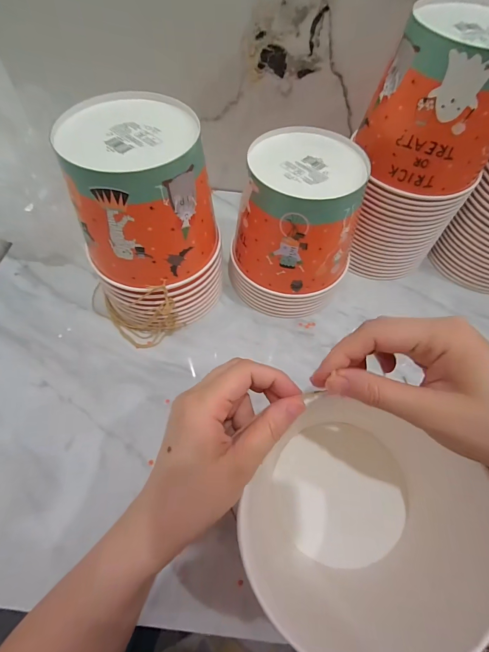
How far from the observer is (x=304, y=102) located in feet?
1.51

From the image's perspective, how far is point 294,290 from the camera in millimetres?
411

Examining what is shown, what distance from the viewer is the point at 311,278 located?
398 mm

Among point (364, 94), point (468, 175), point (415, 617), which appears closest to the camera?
point (415, 617)

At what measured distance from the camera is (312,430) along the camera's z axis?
0.35m

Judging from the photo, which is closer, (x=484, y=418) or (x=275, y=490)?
(x=484, y=418)

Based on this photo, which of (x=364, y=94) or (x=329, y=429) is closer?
(x=329, y=429)

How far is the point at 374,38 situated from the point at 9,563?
69.3 centimetres

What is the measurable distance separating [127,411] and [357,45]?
20.75 inches

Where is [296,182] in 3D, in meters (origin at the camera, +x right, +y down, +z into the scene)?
(0.053, -0.148, 0.336)

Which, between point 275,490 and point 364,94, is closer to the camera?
point 275,490

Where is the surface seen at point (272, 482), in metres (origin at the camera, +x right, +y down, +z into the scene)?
(0.029, 0.159, 0.330)

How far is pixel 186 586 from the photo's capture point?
30.1 centimetres

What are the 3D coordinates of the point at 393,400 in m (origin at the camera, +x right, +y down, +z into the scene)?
(0.089, 0.044, 0.194)

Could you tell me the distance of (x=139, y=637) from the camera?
504 millimetres

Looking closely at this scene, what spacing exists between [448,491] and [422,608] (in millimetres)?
100

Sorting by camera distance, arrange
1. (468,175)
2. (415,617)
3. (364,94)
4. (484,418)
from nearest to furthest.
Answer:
(484,418) < (415,617) < (468,175) < (364,94)

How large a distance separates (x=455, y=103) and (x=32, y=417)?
21.44 inches

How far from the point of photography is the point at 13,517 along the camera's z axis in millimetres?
327

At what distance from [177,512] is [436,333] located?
7.38 inches

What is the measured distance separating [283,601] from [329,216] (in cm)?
32.2

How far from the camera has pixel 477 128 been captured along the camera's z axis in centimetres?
32.0

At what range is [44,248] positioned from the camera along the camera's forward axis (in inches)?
18.44
